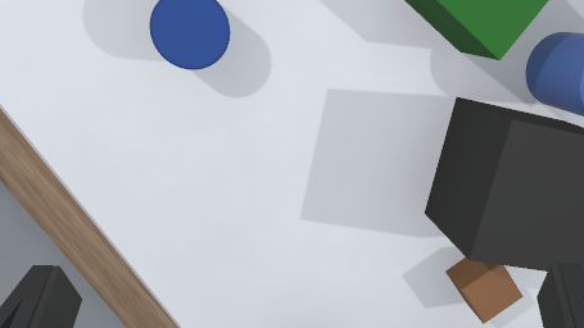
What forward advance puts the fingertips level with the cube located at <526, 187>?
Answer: Around 0.108 metres.
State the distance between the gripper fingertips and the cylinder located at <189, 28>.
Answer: Around 0.165 metres.
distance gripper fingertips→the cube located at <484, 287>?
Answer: Around 0.215 metres.
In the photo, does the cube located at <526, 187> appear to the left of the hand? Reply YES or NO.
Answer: NO.
